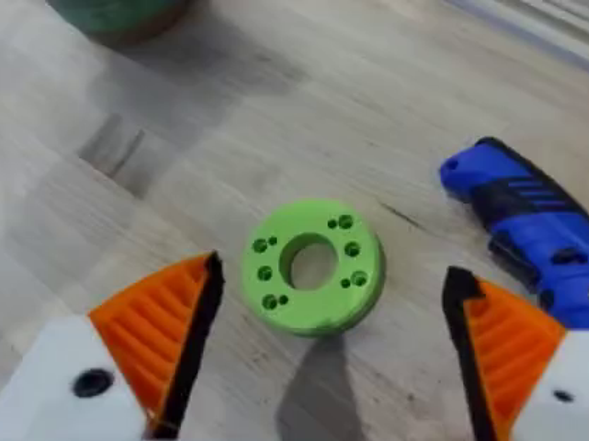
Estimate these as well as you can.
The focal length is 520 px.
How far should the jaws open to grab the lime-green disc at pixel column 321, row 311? Around 9.0 centimeters, I'd say.
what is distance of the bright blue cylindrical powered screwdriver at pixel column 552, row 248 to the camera It's about 27.3 centimeters away.
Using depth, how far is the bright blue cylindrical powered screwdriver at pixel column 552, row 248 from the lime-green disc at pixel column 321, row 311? ~13.3 centimeters
